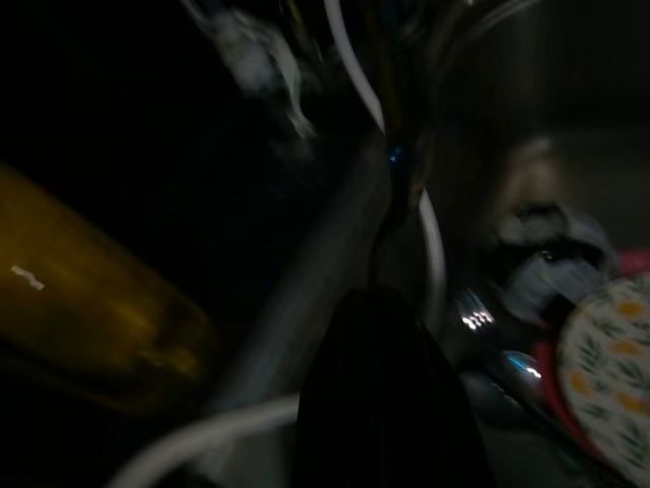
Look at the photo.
<question>Need to know the nearer one: the point at <255, 364> or the point at <590, 296>.
A) the point at <590, 296>
B) the point at <255, 364></question>
<answer>B</answer>
<question>distance from camera to the point at <13, 303>?
A) 0.402 m
B) 0.189 m
C) 0.857 m
D) 1.827 m</question>
<answer>B</answer>
<question>If you measured from the camera, would the point at <295, 295> or the point at <88, 324> be closer?
A) the point at <88, 324>
B) the point at <295, 295></question>
<answer>A</answer>
<question>Guess how far the point at <367, 210> is from the lens.
A) 0.312 m
B) 0.189 m</question>
<answer>A</answer>
<question>What's the camera depth reading for the point at <530, 416>?
A) 0.341 m
B) 0.176 m</question>
<answer>A</answer>
<question>Could you tell me how far apart the point at <13, 303> and the point at <590, 296> really are?
A) 0.848 m
B) 0.187 m
C) 0.398 m
D) 0.088 m</question>
<answer>C</answer>
<question>How far would I have to move to get from the point at <255, 364> to the point at <295, 295> in a straight line?
A) 0.106 m
B) 0.051 m</question>
<answer>B</answer>
